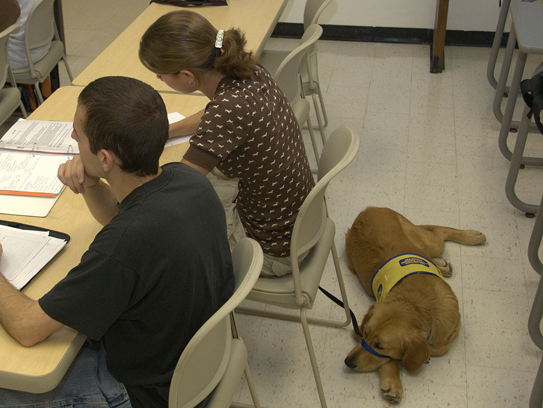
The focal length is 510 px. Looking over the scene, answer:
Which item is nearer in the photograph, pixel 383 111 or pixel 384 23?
pixel 383 111

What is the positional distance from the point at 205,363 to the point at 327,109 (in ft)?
8.40

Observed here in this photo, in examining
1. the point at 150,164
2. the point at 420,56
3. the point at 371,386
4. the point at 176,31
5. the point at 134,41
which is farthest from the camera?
the point at 420,56

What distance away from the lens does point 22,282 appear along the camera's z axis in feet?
3.88

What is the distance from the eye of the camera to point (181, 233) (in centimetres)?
105

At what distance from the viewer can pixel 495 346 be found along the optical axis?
1.97m

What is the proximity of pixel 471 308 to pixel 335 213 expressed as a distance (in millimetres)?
799

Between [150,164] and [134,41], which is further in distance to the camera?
[134,41]

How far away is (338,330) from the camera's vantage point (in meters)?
2.07

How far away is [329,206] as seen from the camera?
2650 millimetres

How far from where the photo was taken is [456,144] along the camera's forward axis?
3.07m

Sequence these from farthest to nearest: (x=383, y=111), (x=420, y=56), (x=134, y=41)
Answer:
(x=420, y=56) > (x=383, y=111) > (x=134, y=41)

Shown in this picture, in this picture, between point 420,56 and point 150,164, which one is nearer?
point 150,164

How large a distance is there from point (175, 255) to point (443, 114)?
275 centimetres

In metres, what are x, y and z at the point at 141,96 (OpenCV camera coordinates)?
(-0.28, -0.23, 1.08)

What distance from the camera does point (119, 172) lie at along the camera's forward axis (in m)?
1.12

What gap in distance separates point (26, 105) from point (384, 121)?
227 centimetres

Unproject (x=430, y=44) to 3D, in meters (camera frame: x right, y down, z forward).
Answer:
(1.29, -1.29, 4.17)

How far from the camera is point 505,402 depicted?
179cm

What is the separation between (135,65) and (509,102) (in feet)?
6.17

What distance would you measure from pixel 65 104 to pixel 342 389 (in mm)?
1463

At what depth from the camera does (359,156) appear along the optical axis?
3010 mm

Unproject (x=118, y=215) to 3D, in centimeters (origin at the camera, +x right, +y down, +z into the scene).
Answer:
(-31, 2, 104)
